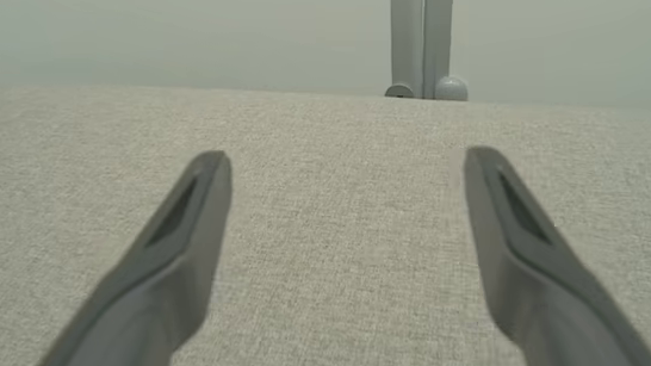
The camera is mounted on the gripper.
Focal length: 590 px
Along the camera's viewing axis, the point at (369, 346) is 22 cm out.
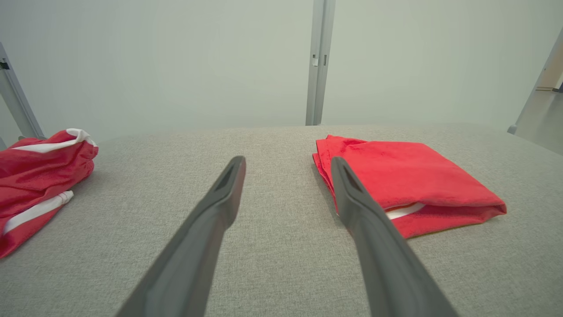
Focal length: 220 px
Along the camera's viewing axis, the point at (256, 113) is 81 cm out.
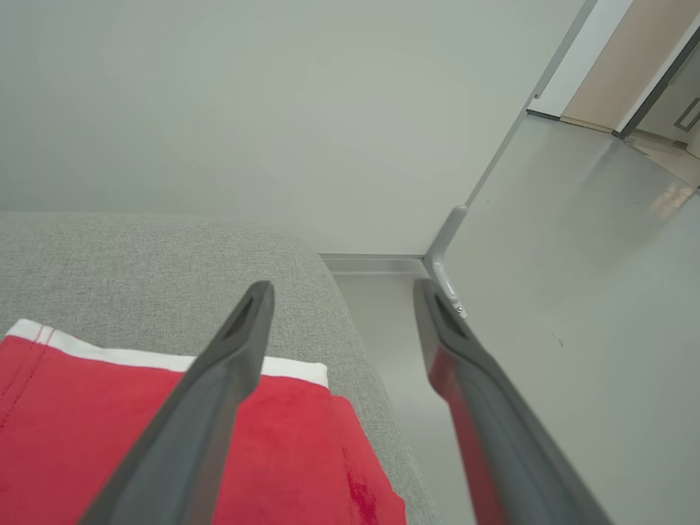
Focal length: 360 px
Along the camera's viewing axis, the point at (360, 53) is 55 cm out.
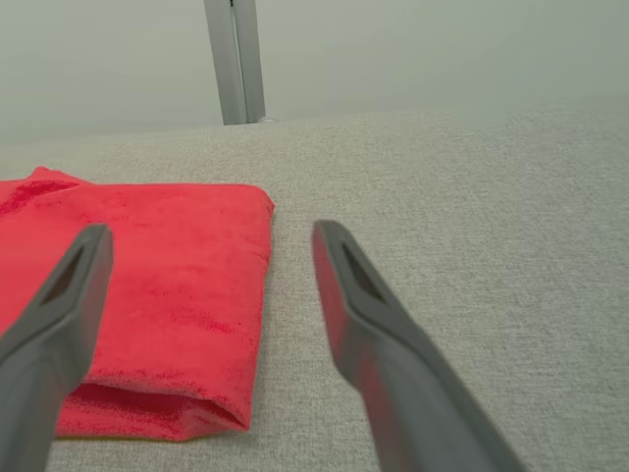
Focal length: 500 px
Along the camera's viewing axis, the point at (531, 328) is 26 cm out.
